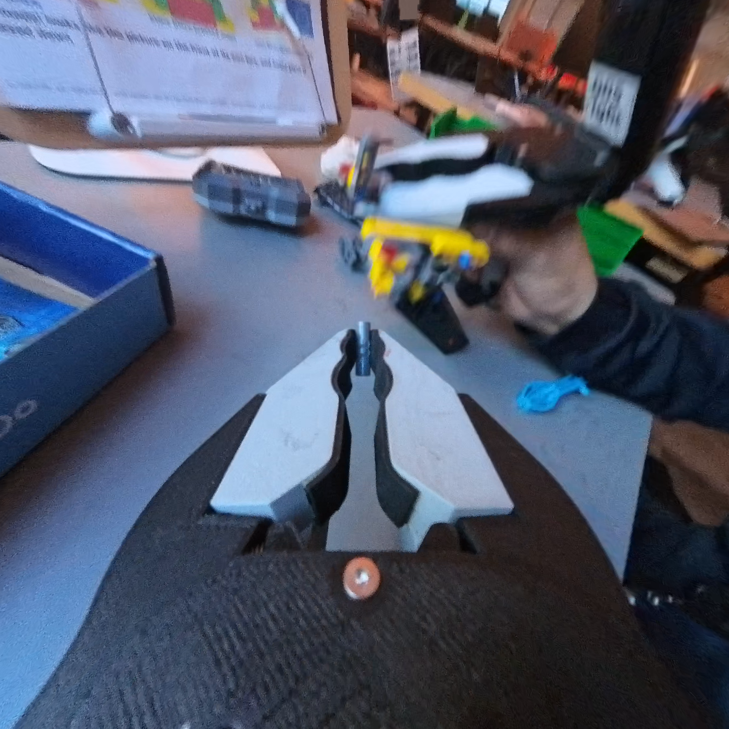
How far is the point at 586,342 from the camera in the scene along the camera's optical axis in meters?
0.28

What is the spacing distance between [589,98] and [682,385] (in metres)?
0.25

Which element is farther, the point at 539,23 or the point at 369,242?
the point at 539,23

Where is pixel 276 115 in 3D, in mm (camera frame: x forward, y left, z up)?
(292, 84, 238)

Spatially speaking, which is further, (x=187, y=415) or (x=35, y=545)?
(x=187, y=415)

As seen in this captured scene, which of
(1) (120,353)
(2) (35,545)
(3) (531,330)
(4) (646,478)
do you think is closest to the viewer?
(2) (35,545)

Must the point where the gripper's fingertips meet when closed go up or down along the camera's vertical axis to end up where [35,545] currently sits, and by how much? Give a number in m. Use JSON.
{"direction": "down", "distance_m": 0.090}

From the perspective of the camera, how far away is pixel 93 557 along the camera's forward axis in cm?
13.0

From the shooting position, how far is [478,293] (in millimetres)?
270

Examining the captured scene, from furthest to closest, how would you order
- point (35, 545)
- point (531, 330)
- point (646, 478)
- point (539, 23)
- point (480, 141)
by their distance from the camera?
point (539, 23)
point (646, 478)
point (531, 330)
point (480, 141)
point (35, 545)

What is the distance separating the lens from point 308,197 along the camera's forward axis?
0.972ft

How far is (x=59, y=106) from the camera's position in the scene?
0.19 m

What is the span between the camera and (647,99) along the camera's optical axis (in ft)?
0.57

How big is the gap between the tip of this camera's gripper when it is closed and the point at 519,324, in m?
0.24

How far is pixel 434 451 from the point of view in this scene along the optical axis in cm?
7.7

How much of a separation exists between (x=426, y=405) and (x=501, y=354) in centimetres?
24.1

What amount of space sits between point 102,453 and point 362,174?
197 mm

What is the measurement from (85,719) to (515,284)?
0.974 feet

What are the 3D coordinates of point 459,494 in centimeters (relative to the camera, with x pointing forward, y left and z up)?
(6.7, -2.1, -2.8)

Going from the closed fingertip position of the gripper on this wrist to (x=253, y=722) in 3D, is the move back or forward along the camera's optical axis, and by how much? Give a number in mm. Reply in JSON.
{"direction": "back", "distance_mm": 115}

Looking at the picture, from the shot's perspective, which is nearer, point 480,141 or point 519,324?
point 480,141

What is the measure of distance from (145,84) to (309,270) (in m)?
0.17

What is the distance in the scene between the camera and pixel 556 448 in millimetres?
246

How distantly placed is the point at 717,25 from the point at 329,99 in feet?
23.71

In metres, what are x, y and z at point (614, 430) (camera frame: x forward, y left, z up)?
(0.280, -0.229, -0.061)

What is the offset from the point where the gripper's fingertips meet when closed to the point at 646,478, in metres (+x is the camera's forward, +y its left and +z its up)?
(0.394, -0.503, -0.219)

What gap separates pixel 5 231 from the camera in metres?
0.18
